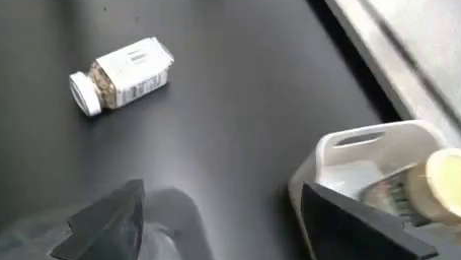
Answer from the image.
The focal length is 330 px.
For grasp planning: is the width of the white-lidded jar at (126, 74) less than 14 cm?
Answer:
Yes
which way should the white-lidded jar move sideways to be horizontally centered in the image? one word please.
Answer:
right
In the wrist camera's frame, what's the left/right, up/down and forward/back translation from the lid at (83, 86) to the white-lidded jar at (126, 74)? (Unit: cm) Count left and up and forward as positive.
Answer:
-4.3, 1.3, 0.3
